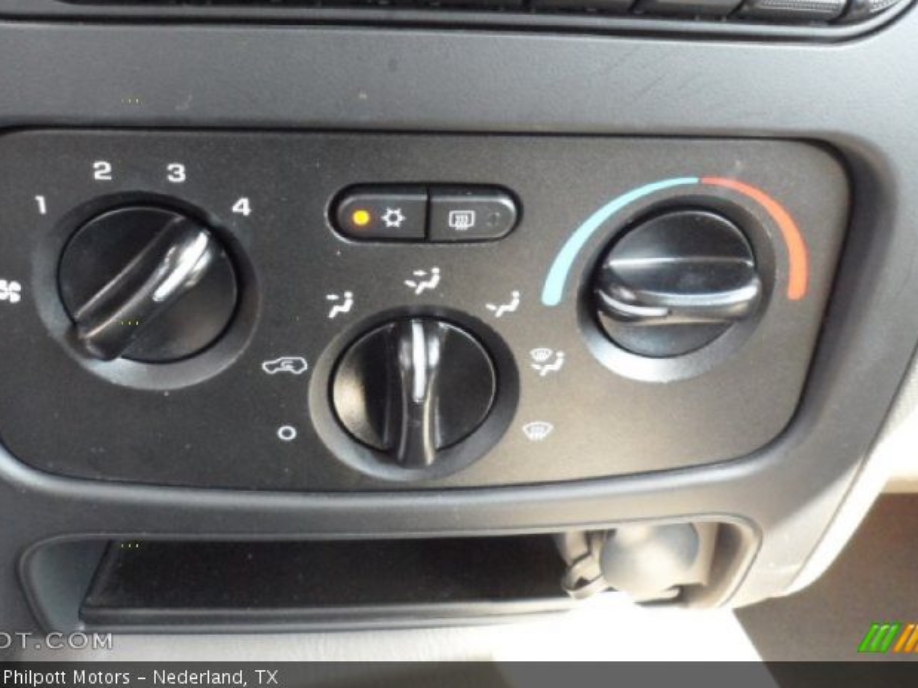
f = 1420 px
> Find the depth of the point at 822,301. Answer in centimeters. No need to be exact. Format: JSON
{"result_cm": 32}
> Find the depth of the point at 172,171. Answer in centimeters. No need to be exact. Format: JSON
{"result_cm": 29}
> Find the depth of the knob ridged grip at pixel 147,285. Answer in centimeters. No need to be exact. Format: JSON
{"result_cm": 29}
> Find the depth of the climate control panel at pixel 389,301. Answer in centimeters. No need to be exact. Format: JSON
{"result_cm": 31}
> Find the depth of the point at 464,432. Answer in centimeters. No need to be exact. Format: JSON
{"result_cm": 33}
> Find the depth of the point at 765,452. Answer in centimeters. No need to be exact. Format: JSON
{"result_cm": 34}
